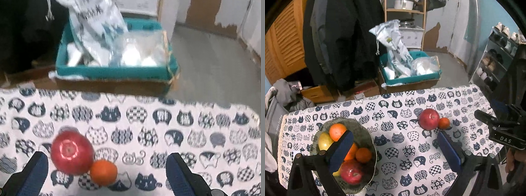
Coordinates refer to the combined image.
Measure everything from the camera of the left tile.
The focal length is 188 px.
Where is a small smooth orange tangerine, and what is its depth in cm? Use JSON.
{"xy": [104, 172], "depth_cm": 27.2}
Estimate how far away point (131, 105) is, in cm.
36.9
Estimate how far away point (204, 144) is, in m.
0.334
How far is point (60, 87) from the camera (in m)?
0.544
